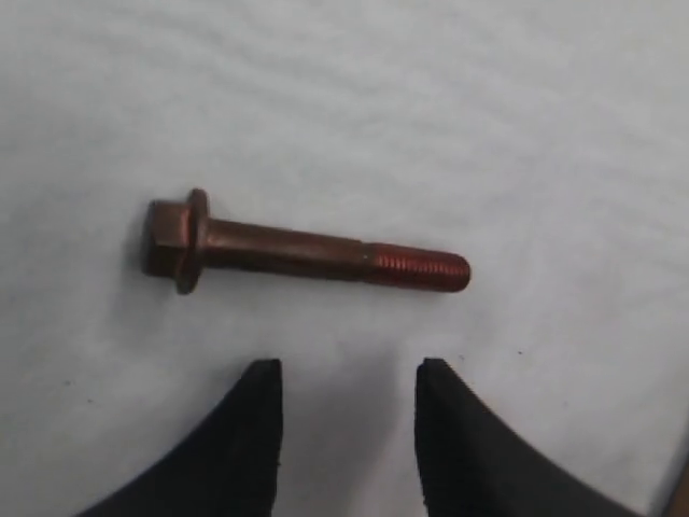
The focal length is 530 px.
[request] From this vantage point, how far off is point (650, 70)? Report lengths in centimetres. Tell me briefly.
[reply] Roughly 14.8 cm from the viewpoint.
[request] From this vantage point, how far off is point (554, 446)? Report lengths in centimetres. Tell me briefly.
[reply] Roughly 16.0 cm from the viewpoint.
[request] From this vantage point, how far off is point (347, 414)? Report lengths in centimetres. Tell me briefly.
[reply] Roughly 13.4 cm from the viewpoint.
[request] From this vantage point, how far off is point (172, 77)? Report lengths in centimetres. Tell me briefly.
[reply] Roughly 10.7 cm from the viewpoint.
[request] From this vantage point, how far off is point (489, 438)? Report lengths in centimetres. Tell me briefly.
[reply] Roughly 8.0 cm from the viewpoint.
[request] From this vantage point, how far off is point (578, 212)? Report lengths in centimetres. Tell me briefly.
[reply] Roughly 14.8 cm from the viewpoint.
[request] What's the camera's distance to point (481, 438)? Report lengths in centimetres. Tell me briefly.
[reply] I'd estimate 7.9 cm.
